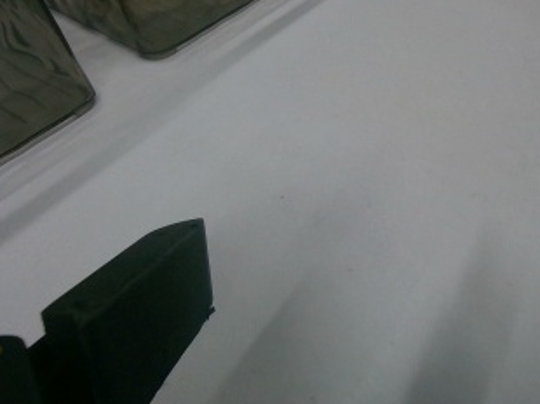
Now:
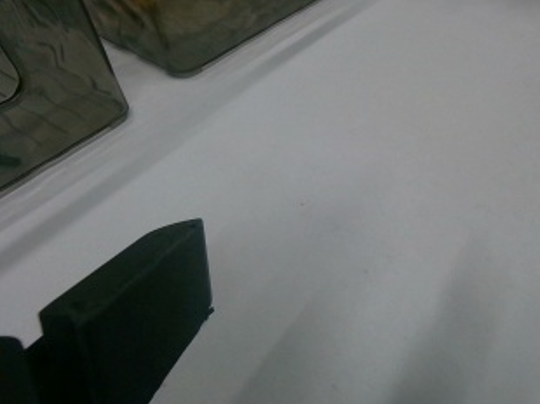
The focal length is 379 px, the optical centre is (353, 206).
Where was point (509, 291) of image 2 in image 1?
[505, 286]
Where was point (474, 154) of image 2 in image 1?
[469, 138]
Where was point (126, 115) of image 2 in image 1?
[92, 102]
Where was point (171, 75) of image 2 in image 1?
[142, 57]
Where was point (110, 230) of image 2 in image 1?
[76, 229]
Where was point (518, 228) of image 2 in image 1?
[515, 218]
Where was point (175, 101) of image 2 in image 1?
[147, 86]
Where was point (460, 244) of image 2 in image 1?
[453, 236]
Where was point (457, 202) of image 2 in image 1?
[450, 191]
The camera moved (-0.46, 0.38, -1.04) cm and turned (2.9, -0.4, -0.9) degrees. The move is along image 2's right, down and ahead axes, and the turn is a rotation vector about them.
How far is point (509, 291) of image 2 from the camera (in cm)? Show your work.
Same point in image 1: (505, 286)
Lens distortion: small
With the camera's turn undone = (505, 286) rotated by (-2.9, 0.4, 0.9) degrees = (509, 309)
Parallax in y = 309 − 291 = 18 px
Pixels from centre = 309 − 206 = 103 px
Depth = (focal length × move down − pixels from centre × move ahead) / parallax = (379 × 0.38 − 103 × (-1.04)) / 18 = (144.02 − (-107.12)) / 18 = 251.14 / 18 = 14.0 cm
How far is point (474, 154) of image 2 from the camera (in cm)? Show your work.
Same point in image 1: (469, 138)
Lens distortion: small
With the camera's turn undone = (469, 138) rotated by (-2.9, 0.4, 0.9) degrees = (472, 159)
Parallax in y = 159 − 154 = 5 px, too small to triangulate
Depth ≈ 18.7 cm
